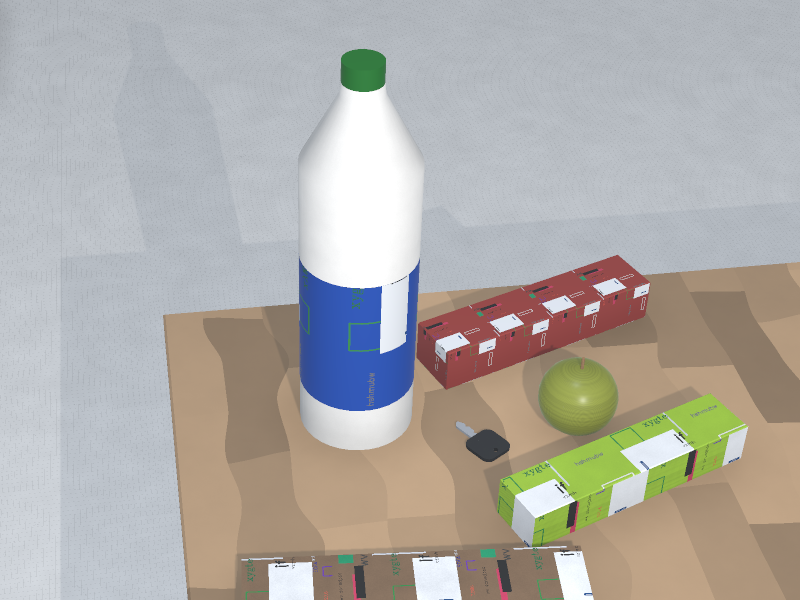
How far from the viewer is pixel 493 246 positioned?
2549 millimetres

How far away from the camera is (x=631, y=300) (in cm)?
125.3

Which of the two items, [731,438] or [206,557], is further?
[731,438]

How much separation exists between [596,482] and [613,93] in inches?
79.58

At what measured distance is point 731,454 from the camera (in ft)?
3.701

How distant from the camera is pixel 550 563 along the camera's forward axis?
40.41 inches

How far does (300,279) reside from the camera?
42.23 inches

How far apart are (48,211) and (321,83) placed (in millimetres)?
665

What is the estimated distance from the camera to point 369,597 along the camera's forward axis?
99.6 centimetres

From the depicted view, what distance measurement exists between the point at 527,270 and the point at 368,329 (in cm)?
145.6

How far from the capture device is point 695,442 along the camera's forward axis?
1102 millimetres

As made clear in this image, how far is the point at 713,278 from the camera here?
4.348 ft

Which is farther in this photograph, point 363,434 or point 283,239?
point 283,239

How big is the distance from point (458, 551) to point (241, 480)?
17.8cm

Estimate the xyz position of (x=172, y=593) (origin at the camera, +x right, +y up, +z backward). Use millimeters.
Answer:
(-293, -378, -1908)

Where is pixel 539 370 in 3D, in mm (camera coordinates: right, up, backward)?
(114, -58, -1215)

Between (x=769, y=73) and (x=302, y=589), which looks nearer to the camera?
(x=302, y=589)
